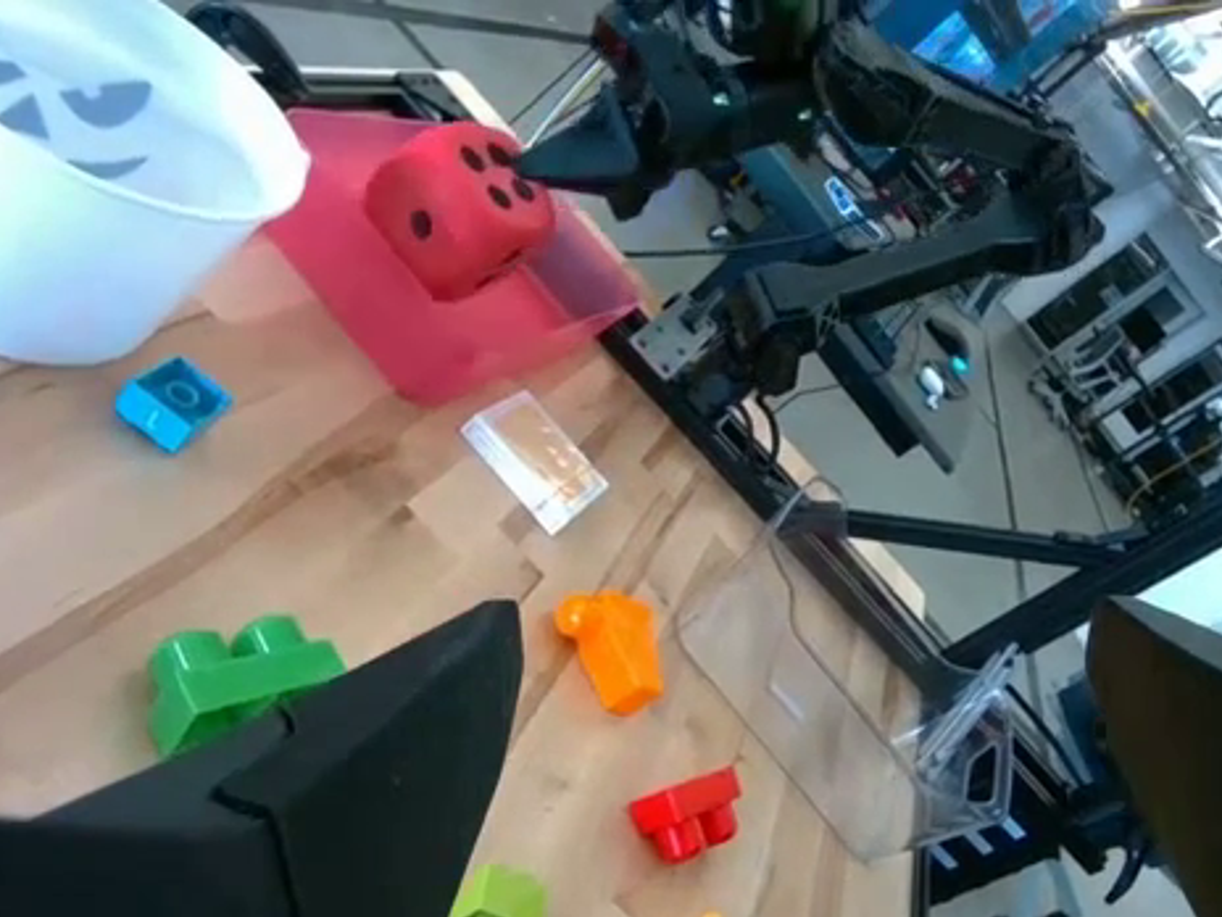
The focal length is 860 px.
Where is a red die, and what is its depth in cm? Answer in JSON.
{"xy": [459, 214], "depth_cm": 48.3}
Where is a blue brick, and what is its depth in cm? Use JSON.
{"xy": [175, 399], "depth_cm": 38.2}
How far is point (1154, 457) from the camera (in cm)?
501.8
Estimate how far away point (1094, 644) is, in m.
0.106
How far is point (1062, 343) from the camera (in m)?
5.110
